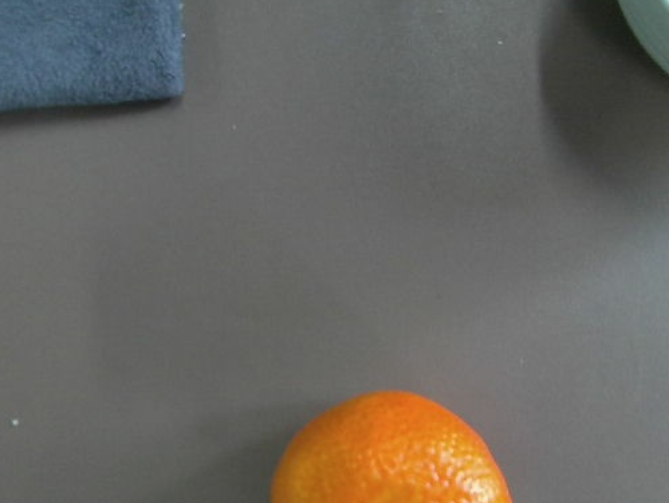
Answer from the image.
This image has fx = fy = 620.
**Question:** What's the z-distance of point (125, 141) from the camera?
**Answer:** 23.3 cm

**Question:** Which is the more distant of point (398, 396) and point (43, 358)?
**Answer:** Point (43, 358)

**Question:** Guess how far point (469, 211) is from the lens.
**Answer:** 22.3 cm

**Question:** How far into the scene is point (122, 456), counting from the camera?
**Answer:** 22.0 cm

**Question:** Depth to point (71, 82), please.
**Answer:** 22.4 cm

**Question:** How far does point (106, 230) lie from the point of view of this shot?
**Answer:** 23.0 cm

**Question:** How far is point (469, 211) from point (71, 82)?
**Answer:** 15.0 cm

